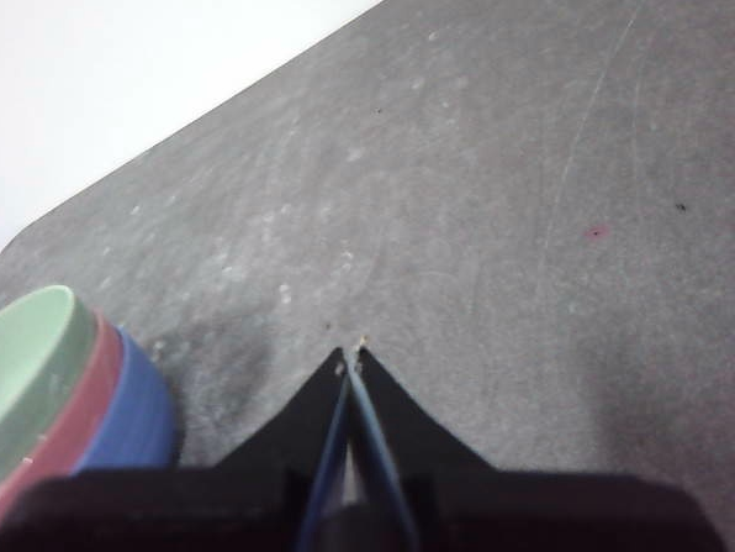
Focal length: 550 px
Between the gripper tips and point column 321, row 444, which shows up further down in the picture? Point column 321, row 444
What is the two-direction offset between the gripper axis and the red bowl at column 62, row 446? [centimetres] 12.4 cm to the left, then 9.2 cm down
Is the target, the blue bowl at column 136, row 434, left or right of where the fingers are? Left
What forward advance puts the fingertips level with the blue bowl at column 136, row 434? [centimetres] 10.8 cm
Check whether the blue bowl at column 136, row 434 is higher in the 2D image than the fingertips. No
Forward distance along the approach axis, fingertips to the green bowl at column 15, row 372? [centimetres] 17.6 cm
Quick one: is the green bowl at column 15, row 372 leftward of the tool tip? Yes
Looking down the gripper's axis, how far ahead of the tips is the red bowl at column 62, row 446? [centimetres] 8.0 cm
